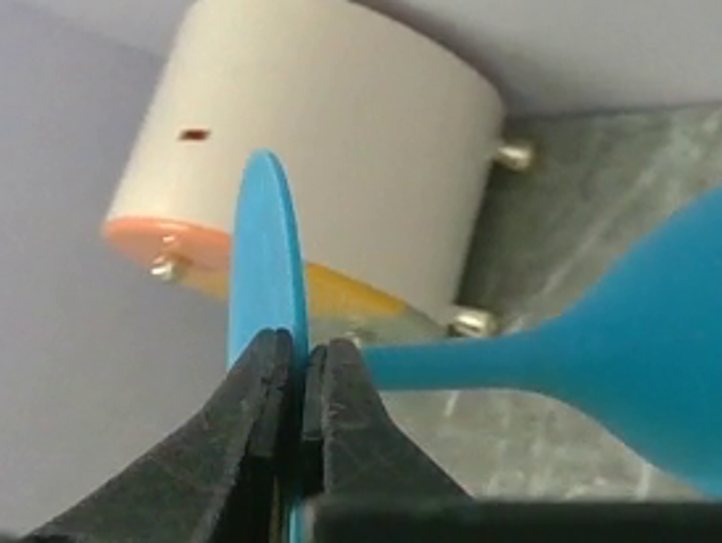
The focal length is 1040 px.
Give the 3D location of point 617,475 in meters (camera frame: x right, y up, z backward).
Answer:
(0.142, -0.113, -0.581)

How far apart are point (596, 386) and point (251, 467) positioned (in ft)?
0.333

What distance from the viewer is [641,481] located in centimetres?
56.5

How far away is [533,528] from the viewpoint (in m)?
0.034

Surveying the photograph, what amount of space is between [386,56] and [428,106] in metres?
0.042

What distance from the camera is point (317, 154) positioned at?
615mm

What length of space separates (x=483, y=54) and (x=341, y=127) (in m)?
0.116

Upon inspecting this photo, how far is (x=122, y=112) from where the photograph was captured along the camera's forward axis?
92.3 cm

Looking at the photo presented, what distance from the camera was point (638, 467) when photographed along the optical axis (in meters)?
0.570

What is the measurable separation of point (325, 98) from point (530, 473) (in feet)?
0.852

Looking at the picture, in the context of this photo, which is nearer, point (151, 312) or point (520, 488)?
point (520, 488)

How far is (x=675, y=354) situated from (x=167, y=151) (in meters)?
0.499

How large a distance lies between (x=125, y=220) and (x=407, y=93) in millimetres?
192

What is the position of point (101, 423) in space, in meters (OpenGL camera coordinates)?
(-0.233, -0.135, -0.930)

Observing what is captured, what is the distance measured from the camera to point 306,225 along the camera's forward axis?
0.605 m

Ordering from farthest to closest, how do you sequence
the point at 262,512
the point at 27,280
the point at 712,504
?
1. the point at 27,280
2. the point at 262,512
3. the point at 712,504

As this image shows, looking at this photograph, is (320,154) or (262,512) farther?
(320,154)

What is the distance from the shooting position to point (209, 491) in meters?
0.088

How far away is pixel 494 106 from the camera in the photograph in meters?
0.704

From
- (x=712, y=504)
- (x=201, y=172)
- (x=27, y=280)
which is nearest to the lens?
(x=712, y=504)

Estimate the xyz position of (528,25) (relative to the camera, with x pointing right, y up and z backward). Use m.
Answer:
(0.097, 0.144, -0.599)

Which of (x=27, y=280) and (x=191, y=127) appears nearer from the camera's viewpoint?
(x=191, y=127)

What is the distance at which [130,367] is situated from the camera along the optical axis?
0.940 meters
